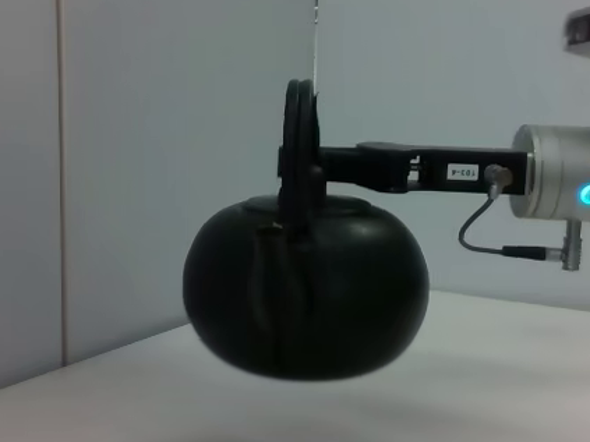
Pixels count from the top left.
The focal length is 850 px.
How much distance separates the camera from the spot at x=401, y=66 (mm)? Approx. 937 mm
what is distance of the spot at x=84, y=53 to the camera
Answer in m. Approx. 0.660 m
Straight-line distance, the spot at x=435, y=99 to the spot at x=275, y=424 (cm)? Approx. 48.2 cm
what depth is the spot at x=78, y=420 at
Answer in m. Approx. 0.555 m
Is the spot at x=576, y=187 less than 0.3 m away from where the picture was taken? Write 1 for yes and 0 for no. 0
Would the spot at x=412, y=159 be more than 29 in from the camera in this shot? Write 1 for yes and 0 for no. 0
